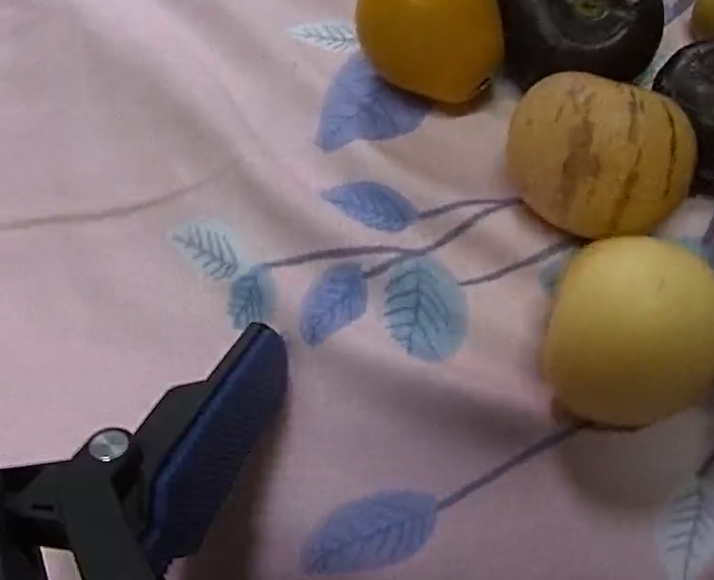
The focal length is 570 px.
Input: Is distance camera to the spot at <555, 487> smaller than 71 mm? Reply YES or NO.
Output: NO.
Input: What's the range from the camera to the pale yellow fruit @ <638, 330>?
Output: The depth is 86 mm.
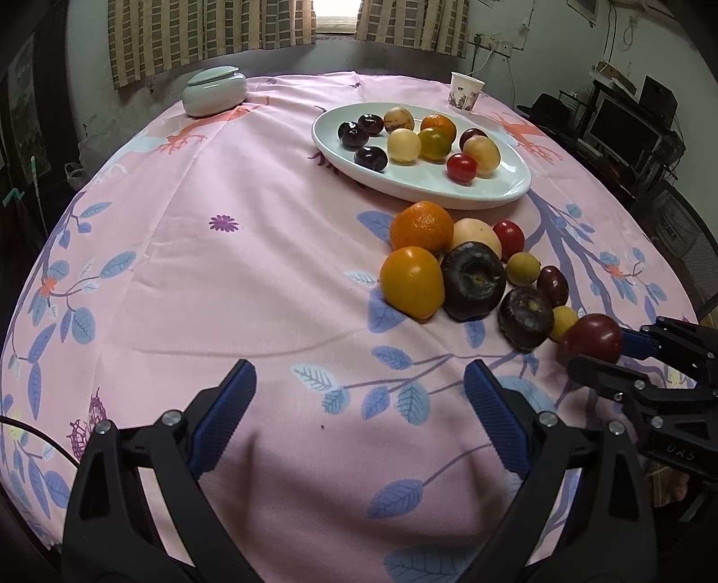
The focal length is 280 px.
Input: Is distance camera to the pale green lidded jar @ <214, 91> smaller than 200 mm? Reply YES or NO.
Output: NO.
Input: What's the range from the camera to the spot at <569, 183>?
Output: The depth is 320 mm.
